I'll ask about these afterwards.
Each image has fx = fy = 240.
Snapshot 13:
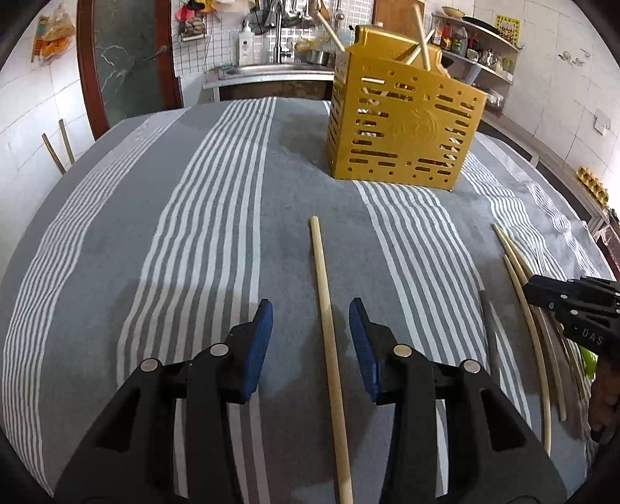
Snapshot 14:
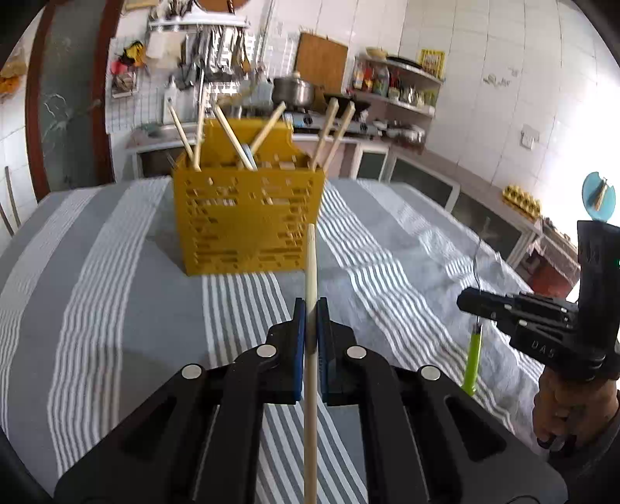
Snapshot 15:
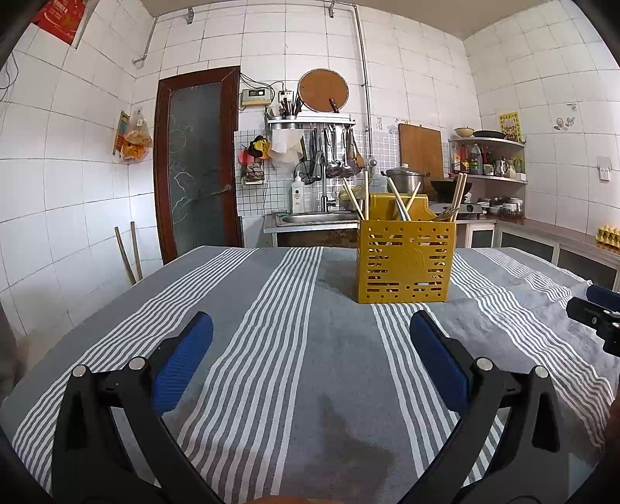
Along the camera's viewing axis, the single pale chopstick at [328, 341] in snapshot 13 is 13 centimeters out.
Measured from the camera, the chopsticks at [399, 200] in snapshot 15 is 31 centimeters away.
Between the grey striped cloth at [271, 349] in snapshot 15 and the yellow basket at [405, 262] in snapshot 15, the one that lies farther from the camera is the yellow basket.
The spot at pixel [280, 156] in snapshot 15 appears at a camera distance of 142 centimeters.
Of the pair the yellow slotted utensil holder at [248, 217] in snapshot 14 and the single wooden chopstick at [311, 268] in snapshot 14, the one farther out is the yellow slotted utensil holder.
